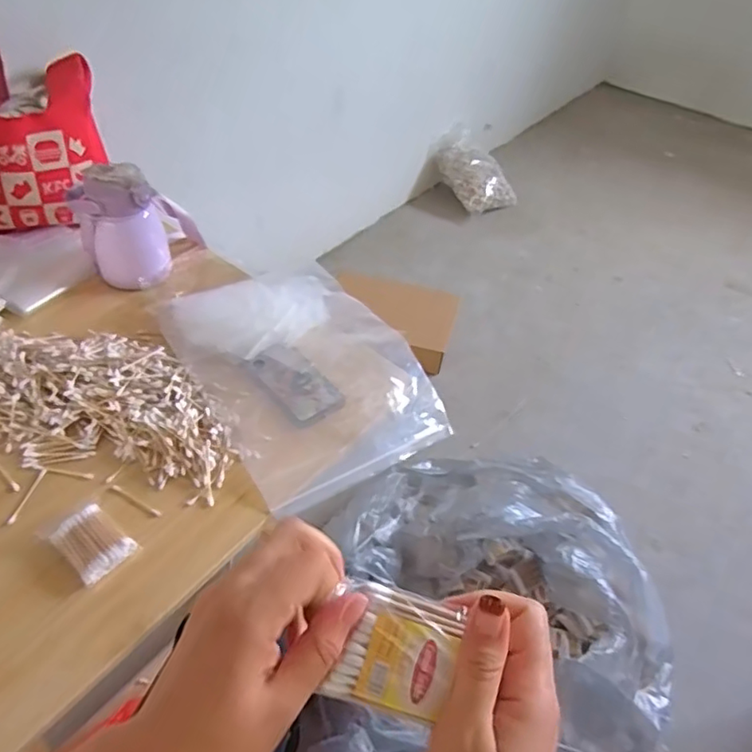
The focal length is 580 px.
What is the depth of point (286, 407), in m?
0.76
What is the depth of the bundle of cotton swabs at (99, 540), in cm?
60.0
